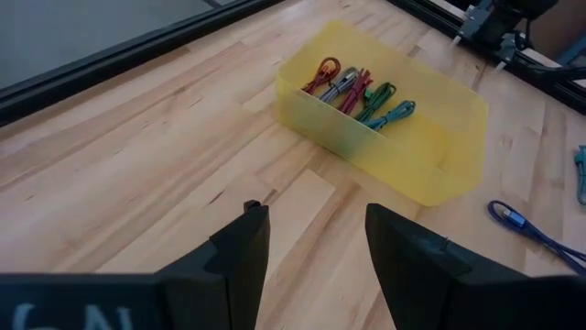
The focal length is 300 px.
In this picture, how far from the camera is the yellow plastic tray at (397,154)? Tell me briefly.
I'd say 316mm.

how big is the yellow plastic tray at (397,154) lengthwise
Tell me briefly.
My estimate is 257mm.

